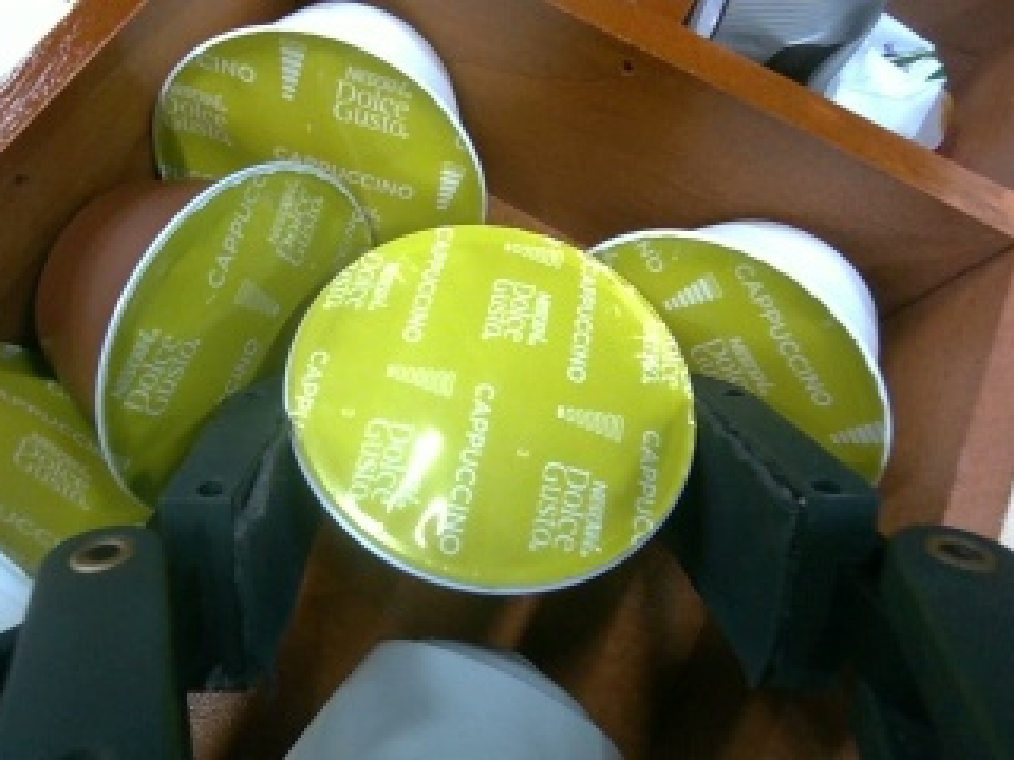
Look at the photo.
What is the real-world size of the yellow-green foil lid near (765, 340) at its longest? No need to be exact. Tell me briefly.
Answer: Maybe 4 centimeters.
